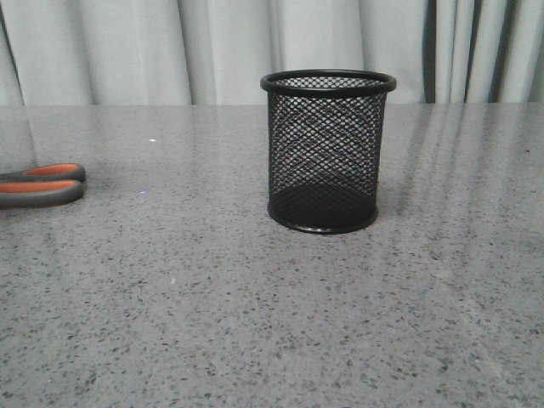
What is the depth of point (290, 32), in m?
0.648
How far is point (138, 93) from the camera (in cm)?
70.4
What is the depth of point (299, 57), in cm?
65.0
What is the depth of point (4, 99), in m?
0.671
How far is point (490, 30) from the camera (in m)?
0.655
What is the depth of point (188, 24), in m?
0.677
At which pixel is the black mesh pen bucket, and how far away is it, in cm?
(325, 156), 26.0 cm
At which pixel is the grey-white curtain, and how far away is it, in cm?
(70, 52), 64.0 cm
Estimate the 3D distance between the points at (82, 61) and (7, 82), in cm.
12.2
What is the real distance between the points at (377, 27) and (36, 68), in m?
0.541
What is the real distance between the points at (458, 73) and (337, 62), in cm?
20.0
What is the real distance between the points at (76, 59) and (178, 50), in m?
0.160
